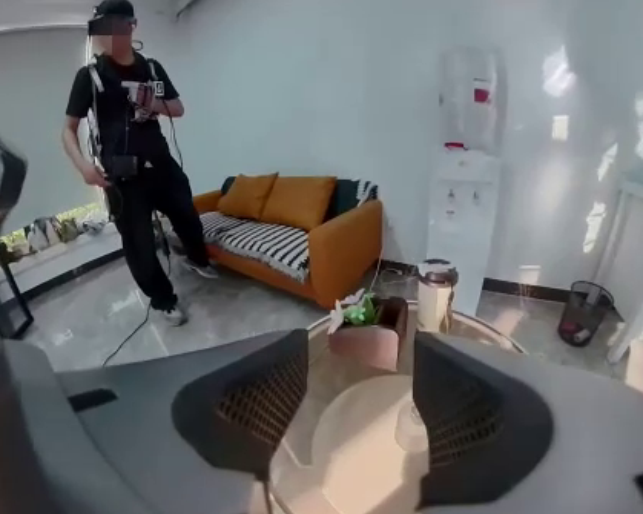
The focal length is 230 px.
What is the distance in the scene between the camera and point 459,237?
3.079 feet

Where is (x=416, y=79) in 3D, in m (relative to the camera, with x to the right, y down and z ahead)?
(0.481, -0.952, 0.947)

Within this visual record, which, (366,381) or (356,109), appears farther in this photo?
(356,109)

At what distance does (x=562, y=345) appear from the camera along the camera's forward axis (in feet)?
2.498

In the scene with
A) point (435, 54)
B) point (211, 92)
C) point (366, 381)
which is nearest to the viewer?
point (366, 381)

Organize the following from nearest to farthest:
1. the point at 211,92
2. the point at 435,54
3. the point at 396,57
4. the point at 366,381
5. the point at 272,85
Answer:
the point at 366,381 → the point at 435,54 → the point at 396,57 → the point at 272,85 → the point at 211,92

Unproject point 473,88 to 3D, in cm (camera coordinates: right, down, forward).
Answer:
(60.0, -68.3, 65.8)

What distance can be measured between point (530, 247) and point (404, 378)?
3.420 ft

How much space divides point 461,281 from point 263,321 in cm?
107.5

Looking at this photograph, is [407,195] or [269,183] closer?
[407,195]

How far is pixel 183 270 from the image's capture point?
185.1cm

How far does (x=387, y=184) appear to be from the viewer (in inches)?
52.30

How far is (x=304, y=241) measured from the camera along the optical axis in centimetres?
129.4

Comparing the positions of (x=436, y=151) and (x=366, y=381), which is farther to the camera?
(x=436, y=151)

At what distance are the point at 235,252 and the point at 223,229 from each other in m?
0.315

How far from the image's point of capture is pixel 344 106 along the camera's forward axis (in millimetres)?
1251

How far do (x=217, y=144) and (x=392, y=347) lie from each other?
236.4 centimetres

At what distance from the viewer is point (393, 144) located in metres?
1.194

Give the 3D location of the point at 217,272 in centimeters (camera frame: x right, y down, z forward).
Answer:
(-81.2, 13.0, 179.7)

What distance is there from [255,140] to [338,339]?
1804 mm

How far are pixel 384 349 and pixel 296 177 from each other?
1.363 metres

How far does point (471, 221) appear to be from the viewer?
875 millimetres

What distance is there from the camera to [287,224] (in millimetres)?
1516
